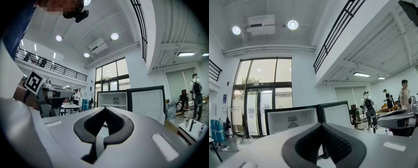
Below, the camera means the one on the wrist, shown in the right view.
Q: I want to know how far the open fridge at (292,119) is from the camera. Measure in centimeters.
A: 64.3 centimeters
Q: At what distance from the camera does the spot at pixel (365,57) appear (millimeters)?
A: 2033 millimeters
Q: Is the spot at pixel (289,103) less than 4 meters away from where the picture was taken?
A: Yes
